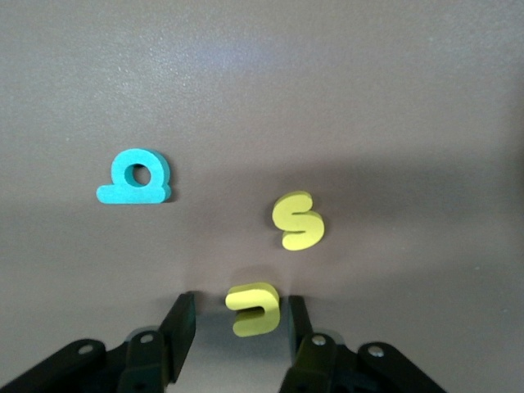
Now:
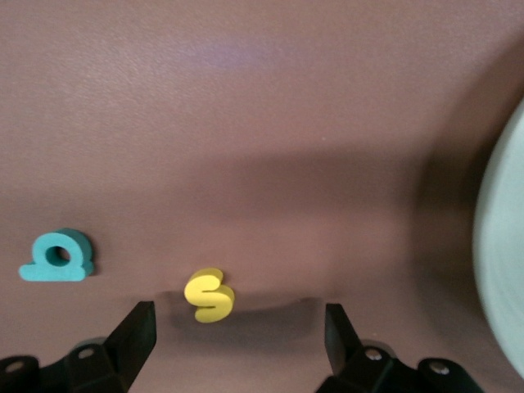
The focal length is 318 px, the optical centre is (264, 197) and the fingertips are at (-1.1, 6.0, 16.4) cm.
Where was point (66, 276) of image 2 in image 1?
[145, 198]
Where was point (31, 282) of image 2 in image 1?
[108, 206]
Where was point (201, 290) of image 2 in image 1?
[290, 212]
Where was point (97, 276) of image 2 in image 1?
[175, 202]
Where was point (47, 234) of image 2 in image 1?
[129, 150]
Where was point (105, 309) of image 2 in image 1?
[180, 240]
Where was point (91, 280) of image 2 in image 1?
[168, 206]
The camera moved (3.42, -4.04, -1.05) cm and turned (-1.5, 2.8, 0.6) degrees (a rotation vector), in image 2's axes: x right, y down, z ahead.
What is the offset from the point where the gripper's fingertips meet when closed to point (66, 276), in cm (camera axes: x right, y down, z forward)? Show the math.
Match in image 1: (145, 198)
Lens distortion: small
Corrected for the turn = (145, 198) rotated by (1.5, -2.8, -0.6) degrees = (127, 191)
Shift in y = 191 - 276 = -85 px
Pixels from centre = 191 - 197 = -6 px
Depth = (focal length · move down - pixels from centre · move ahead) / shift = (318 · (-4.04) - (-6) · (-1.05)) / (-85) = (-1284.72 - 6.3) / (-85) = -1291.02 / (-85) = 15.2 cm
Right of the camera = (x - centre x) · depth / focal length = (66 - 264) · 15.2 / 318 = -9.5 cm
Down from the camera = (y - centre y) · depth / focal length = (276 - 197) · 15.2 / 318 = 3.8 cm
From the fingertips = (right, down, depth) - fingertips = (-9.5, 3.8, 15.2) - (-1.1, 6.0, 16.4) = (-8.4, -2.2, -1.2) cm
Would closing now pinch that exact spot? no
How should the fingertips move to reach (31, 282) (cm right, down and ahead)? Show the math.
Match in image 1: (108, 206)
Lens distortion: small
Corrected for the turn = (108, 206) rotated by (1.5, -2.8, -0.6) degrees = (88, 200)
Shift in y = 200 - 282 = -82 px
Pixels from centre = 200 - 197 = 3 px
Depth = (focal length · move down - pixels from centre · move ahead) / shift = (318 · (-4.04) - 3 · (-1.05)) / (-82) = (-1284.72 - (-3.15)) / (-82) = -1281.57 / (-82) = 15.6 cm
Right of the camera ≈ -11.6 cm
Down from the camera ≈ 4.2 cm
From the fingertips = (right, down, depth) - fingertips = (-11.6, 4.2, 15.6) - (-1.1, 6.0, 16.4) = (-10.5, -1.8, -0.8) cm
Would closing now pinch that exact spot? no
